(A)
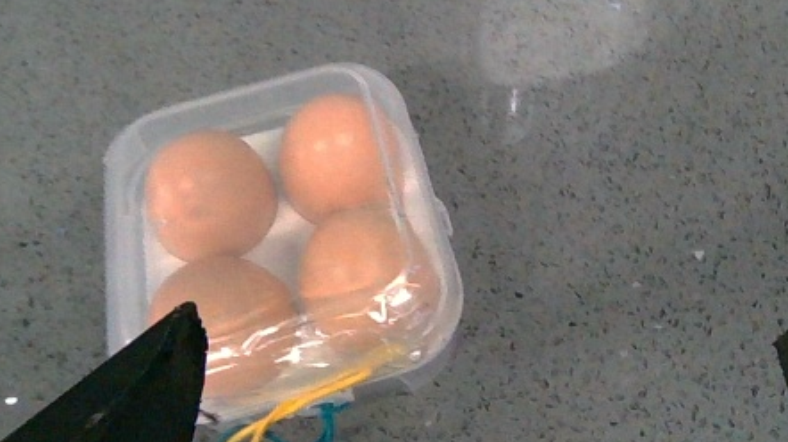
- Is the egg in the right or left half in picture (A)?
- left
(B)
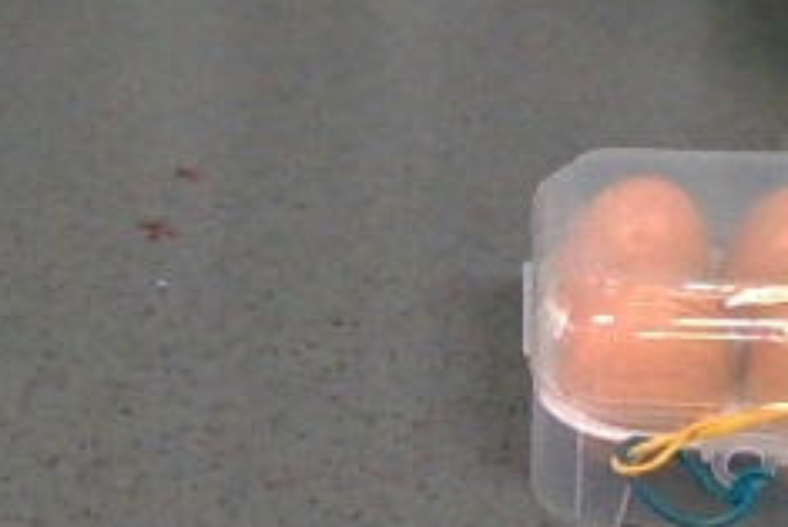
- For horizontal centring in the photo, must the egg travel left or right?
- left
